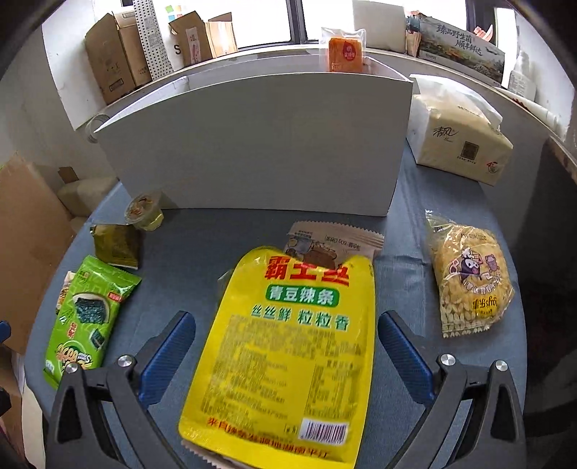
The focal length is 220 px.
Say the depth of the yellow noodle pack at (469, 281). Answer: Depth: 11.5 cm.
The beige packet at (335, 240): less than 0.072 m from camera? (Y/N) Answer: N
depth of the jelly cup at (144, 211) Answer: Roughly 18.8 cm from the viewpoint.
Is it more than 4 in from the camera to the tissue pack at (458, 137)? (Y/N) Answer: Y
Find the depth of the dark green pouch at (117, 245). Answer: That's 17.2 cm.
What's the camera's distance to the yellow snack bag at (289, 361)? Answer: Depth: 8.9 cm.
